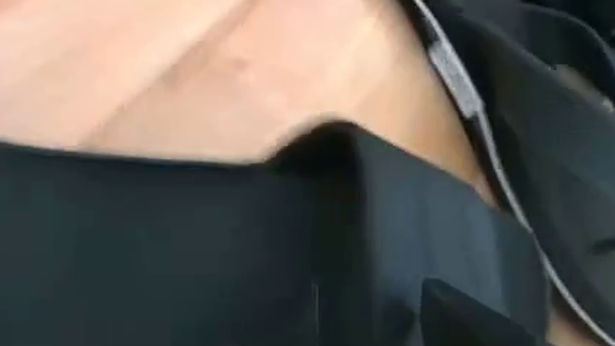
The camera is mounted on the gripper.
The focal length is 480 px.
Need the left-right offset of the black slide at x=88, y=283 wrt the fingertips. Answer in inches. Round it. left 3 inches
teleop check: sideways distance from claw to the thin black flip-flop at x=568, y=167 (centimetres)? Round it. right 9 centimetres
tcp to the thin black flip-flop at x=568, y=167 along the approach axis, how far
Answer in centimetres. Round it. 11 centimetres
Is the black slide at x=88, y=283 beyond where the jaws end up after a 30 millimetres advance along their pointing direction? no
